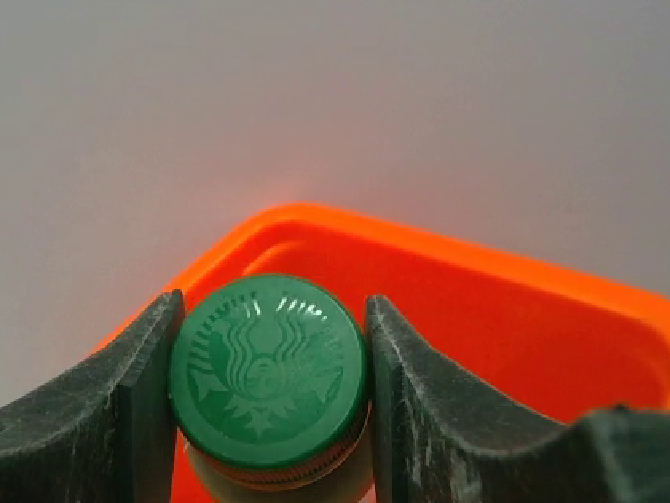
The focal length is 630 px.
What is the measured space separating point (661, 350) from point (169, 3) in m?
0.31

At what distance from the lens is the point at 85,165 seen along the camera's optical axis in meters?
0.40

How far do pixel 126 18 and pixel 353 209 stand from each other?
0.20m

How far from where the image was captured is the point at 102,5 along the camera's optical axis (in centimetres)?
35.2

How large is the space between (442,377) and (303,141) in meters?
0.34

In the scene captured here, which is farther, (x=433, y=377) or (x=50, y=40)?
(x=50, y=40)

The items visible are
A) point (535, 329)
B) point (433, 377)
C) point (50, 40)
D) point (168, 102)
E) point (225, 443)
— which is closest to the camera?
point (433, 377)

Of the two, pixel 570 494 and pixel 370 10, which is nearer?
pixel 570 494

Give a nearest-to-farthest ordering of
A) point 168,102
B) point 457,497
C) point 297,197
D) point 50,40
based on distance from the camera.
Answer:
point 457,497 → point 50,40 → point 168,102 → point 297,197

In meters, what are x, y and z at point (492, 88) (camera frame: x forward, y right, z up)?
(0.418, 0.105, 0.109)

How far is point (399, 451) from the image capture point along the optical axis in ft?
0.34

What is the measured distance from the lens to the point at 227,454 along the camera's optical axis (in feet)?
0.38

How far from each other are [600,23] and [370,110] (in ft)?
0.52

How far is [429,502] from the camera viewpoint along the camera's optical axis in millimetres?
83

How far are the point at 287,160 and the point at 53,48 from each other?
0.16 metres

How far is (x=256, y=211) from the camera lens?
443 millimetres

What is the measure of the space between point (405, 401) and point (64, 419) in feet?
0.16

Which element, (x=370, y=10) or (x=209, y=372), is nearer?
(x=209, y=372)

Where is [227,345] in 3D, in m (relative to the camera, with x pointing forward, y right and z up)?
(0.126, -0.022, -0.019)

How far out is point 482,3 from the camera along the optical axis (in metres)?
0.39

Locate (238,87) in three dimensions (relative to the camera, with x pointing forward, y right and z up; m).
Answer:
(0.392, -0.062, 0.105)

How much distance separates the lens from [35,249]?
0.43 m

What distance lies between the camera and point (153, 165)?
16.23 inches
